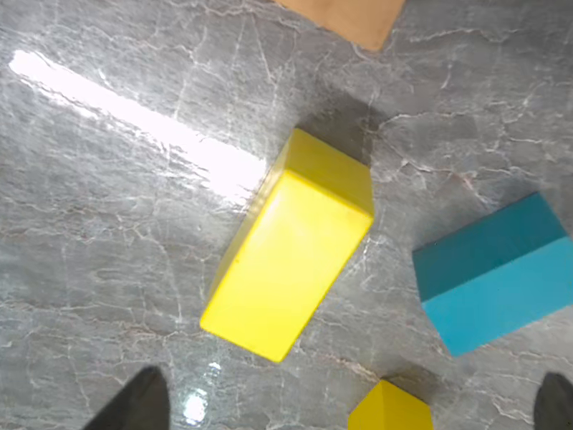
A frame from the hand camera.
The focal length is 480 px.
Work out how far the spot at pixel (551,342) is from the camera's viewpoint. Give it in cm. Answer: 19.5 centimeters
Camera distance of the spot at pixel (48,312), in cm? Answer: 20.7 centimeters
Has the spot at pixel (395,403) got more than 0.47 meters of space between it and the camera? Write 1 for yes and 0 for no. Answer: 0
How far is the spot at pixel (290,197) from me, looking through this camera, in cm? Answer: 13.6 centimeters
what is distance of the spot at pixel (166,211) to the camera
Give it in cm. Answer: 18.1 centimeters
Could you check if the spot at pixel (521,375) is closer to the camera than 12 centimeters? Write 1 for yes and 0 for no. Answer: 0
